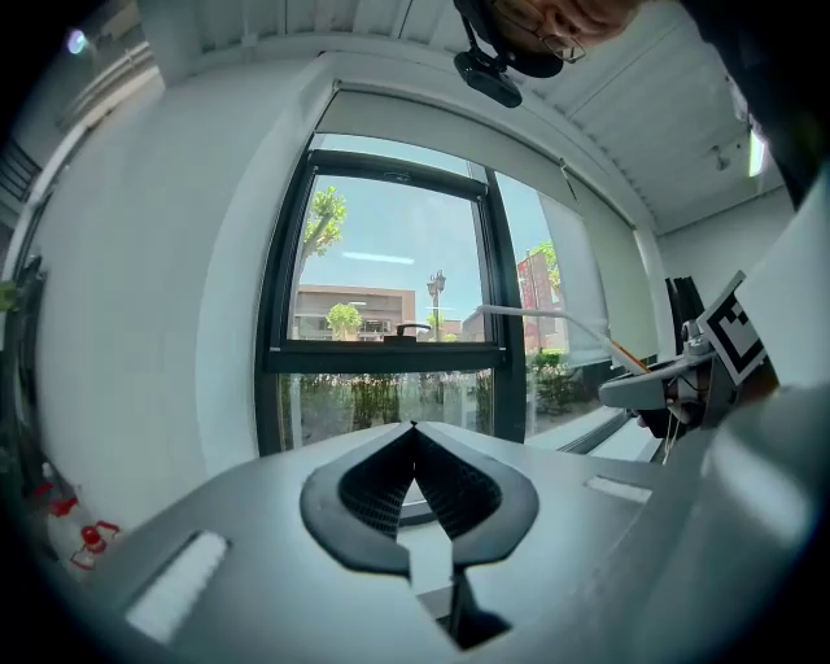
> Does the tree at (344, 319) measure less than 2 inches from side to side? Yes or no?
no
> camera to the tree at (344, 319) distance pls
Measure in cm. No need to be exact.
66 centimeters
